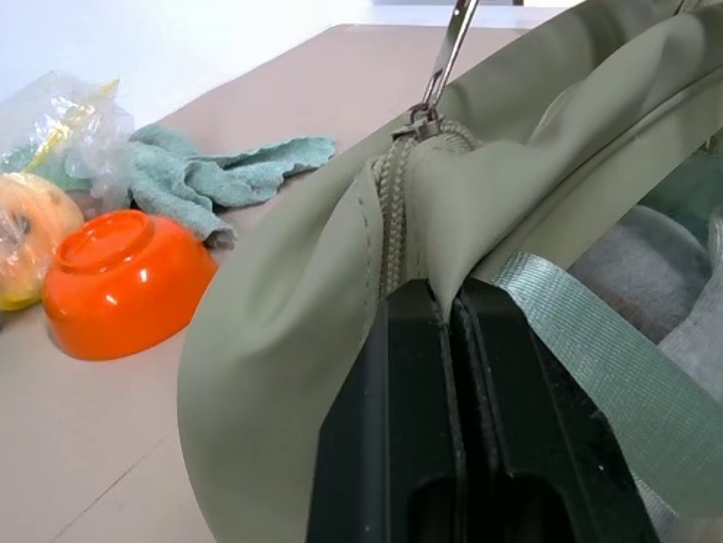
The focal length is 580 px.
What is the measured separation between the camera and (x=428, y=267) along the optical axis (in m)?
0.10

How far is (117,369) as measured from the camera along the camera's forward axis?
329 mm

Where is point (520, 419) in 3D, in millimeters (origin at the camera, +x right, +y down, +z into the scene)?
(17, 16, 62)

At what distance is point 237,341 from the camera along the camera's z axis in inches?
4.50

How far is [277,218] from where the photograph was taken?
12.9 cm

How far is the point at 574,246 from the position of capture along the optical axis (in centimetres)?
11.1

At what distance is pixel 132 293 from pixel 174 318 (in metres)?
0.03

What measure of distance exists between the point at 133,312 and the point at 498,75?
0.849ft

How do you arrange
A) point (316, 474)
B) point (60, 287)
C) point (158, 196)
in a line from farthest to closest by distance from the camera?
point (158, 196) → point (60, 287) → point (316, 474)

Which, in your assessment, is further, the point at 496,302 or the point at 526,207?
the point at 526,207

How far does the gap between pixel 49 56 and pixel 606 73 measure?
1.858ft

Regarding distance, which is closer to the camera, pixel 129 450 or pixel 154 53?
pixel 129 450

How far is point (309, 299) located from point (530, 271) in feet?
0.13

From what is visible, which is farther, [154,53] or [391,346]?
[154,53]

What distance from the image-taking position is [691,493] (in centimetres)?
10.3

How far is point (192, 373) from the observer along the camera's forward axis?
0.398ft

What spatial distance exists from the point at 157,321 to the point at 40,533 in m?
0.12

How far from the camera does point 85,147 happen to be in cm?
40.1

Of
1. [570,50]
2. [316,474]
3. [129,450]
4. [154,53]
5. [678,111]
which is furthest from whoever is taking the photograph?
[154,53]

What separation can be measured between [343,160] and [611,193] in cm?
5.9

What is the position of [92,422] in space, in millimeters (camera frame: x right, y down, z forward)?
(-137, 77, 301)

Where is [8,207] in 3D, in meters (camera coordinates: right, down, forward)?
(-0.221, -0.041, 0.369)

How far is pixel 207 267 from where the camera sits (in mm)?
367
